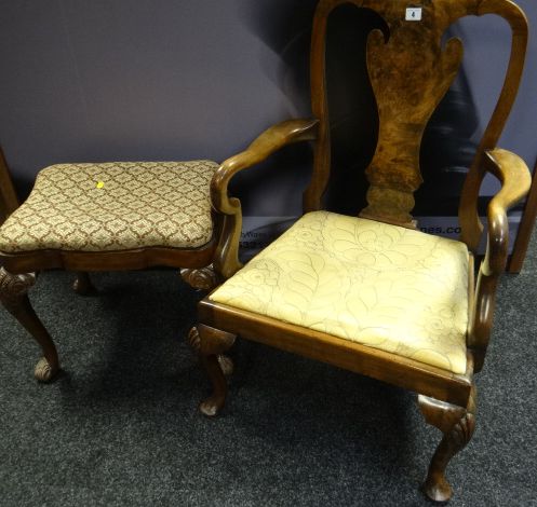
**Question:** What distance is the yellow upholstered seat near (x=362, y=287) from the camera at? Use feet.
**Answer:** 5.6 feet

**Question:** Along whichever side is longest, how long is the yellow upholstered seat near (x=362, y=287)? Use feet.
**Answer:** 1.6 feet

